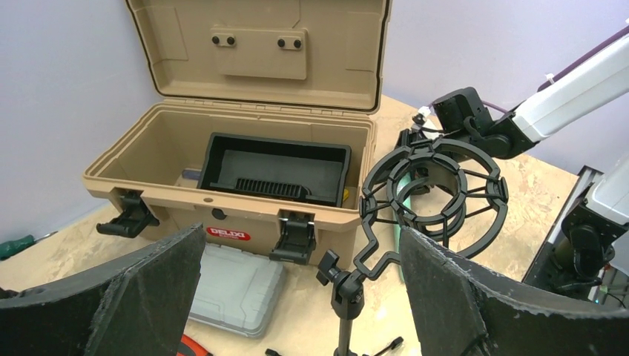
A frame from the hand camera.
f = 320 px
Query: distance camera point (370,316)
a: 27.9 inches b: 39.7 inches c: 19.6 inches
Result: c
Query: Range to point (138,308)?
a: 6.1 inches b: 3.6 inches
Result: b
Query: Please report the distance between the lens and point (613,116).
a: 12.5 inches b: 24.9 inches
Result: b
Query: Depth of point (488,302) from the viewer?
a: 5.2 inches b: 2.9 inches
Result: b
